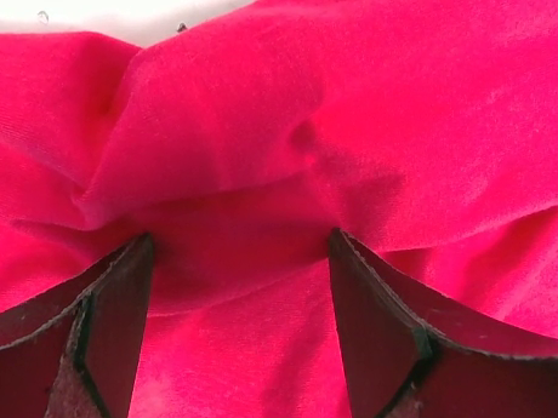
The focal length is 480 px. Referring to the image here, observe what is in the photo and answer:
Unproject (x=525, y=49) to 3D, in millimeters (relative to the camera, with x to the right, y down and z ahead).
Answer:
(66, -43, 129)

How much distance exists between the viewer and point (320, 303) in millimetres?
161

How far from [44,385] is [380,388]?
6.3 centimetres

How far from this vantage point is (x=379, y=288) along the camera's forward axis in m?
0.10

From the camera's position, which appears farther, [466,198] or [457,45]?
[466,198]

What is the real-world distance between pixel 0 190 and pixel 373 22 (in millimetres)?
114

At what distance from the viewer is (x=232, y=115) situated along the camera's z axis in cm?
12.3

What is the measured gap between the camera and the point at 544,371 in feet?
0.15

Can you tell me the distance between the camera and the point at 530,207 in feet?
0.49

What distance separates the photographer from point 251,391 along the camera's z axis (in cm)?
17.3

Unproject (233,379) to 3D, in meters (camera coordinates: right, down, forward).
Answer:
(-0.016, 0.060, 0.169)

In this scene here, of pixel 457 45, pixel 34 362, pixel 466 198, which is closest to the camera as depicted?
pixel 34 362

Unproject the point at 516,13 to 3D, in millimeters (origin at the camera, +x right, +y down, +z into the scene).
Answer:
(61, -50, 123)

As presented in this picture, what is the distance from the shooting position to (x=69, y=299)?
0.09 m

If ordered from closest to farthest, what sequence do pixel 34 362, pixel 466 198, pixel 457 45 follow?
1. pixel 34 362
2. pixel 457 45
3. pixel 466 198

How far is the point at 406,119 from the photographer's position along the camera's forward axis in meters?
0.13

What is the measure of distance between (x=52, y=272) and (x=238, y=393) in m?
0.08

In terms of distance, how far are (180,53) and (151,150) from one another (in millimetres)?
27

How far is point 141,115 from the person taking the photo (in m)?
0.12

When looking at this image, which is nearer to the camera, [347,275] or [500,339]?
[500,339]

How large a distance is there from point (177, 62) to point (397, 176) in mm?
69

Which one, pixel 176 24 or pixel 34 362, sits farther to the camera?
pixel 176 24

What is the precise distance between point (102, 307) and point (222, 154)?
5.3 cm
